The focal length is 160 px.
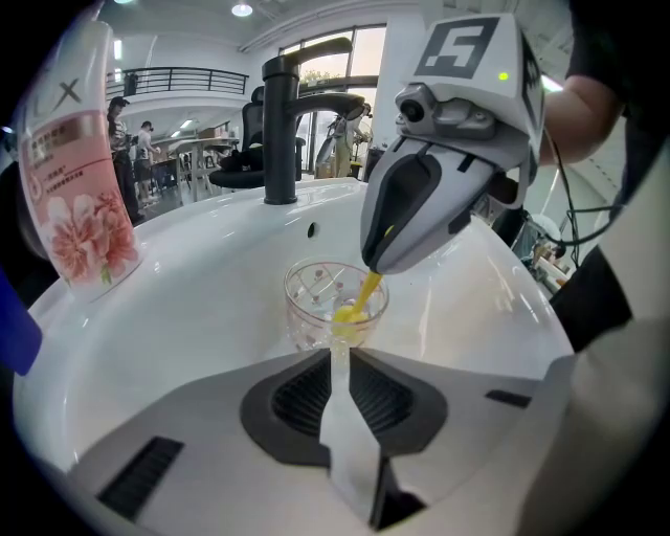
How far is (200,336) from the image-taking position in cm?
9.2

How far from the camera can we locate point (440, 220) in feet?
0.271

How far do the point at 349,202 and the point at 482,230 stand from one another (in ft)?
0.961

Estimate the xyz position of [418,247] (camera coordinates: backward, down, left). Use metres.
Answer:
(-0.096, -0.014, -0.053)

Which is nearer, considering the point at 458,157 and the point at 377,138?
the point at 458,157

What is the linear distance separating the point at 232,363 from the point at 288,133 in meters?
0.248

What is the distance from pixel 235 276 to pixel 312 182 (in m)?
0.274

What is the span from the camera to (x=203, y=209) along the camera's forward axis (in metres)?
0.145

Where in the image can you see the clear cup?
(315, 298)

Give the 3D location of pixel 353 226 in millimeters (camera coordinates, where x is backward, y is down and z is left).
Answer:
(-293, -80, -31)

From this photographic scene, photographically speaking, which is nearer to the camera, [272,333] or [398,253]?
[398,253]

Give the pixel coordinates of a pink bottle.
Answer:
(80,195)

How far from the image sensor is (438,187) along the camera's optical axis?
0.083 m

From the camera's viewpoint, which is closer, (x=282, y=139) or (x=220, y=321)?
(x=220, y=321)

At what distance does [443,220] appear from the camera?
8.1 centimetres

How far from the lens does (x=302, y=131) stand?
132.84 inches

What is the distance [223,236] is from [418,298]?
0.285 meters

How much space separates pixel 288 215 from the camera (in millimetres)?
169

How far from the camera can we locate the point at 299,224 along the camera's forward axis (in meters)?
0.179
